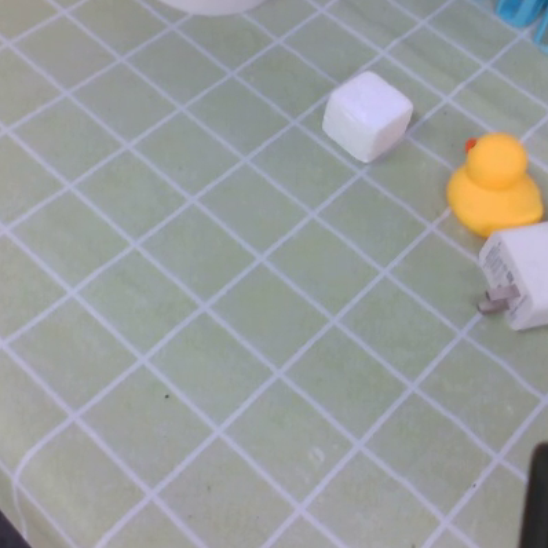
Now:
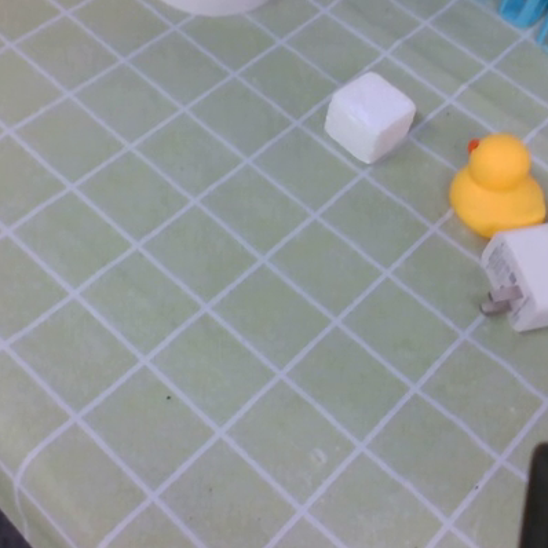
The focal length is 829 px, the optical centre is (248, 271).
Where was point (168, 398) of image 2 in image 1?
[166, 397]
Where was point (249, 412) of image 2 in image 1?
[248, 410]
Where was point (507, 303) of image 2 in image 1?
[504, 302]
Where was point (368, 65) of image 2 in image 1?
[365, 64]
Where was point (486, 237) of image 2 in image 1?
[484, 236]
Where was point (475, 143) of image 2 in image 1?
[472, 143]
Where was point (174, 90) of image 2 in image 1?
[171, 89]
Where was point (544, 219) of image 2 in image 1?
[541, 218]
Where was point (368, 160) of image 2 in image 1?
[365, 159]
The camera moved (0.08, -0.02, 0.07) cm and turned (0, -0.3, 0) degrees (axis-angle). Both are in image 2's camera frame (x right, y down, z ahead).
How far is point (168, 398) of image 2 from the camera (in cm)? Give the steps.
Same point in image 1: (166, 397)
Lens distortion: small
With the camera's turn undone = (166, 397) rotated by (0, 0.3, 0) degrees = (170, 397)
Parallax in x = 170 - 168 = 2 px, too small to triangulate
Depth by eye ~ 38.0 cm
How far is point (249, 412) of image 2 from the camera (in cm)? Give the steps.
Same point in image 1: (248, 410)
Lens distortion: small
With the camera's turn undone = (248, 410) rotated by (0, 0.3, 0) degrees = (252, 410)
Parallax in x = 252 - 249 = 3 px, too small to triangulate
Depth by eye ~ 38.0 cm
